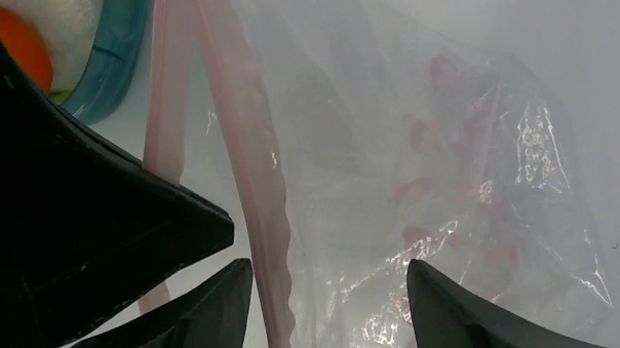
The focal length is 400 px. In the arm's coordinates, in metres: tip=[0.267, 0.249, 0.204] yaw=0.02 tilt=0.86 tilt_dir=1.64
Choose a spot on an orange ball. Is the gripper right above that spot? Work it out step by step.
Orange ball: pixel (24, 43)
Where the gripper would land: (344, 236)
Gap right in the picture ≈ -0.204 m
Gap up in the picture ≈ 0.132 m
Picture right, in the arm's axes = (cos(yaw), sin(yaw)) = (cos(0.02), sin(0.02)) = (1.000, 0.020)
Picture up, in the arm's axes = (-sin(yaw), cos(yaw)) = (-0.020, 1.000)
Move = gap right · picture right + gap up · picture up = -0.204 · (1.000, 0.020) + 0.132 · (-0.020, 1.000) = (-0.207, 0.128) m
Target = tip + move = (0.267, 0.249) + (-0.207, 0.128) = (0.060, 0.377) m
Length of the move = √((-0.207)² + 0.128²) = 0.243 m
Lined up (within 0.02 m)? 0.243 ≥ 0.02, so no
